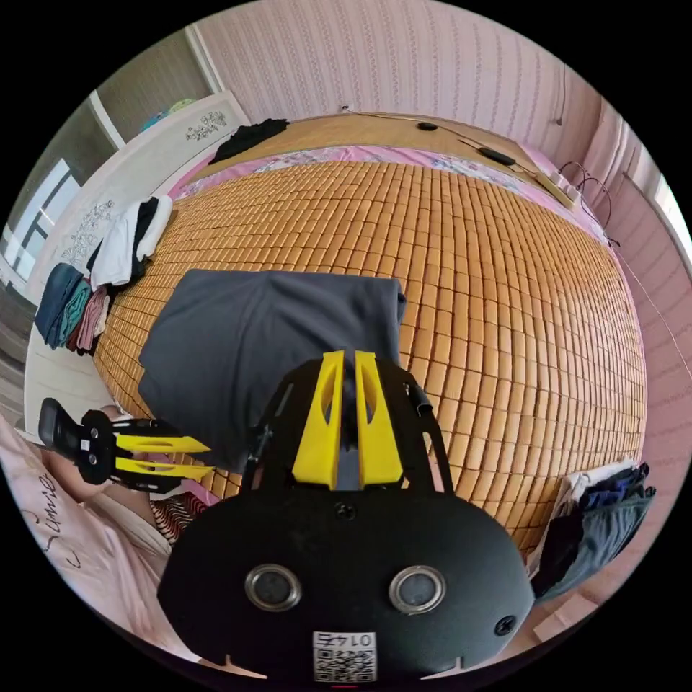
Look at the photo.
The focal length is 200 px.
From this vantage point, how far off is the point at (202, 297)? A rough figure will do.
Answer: Somewhere near 33 cm.
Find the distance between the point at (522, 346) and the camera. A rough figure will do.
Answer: Around 22 cm.
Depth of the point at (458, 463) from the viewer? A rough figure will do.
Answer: Close to 19 cm.
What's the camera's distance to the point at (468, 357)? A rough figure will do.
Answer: I'd estimate 23 cm.
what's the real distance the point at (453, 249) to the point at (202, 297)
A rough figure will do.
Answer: Estimated: 47 cm.
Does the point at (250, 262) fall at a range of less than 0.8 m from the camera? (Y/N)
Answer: Y
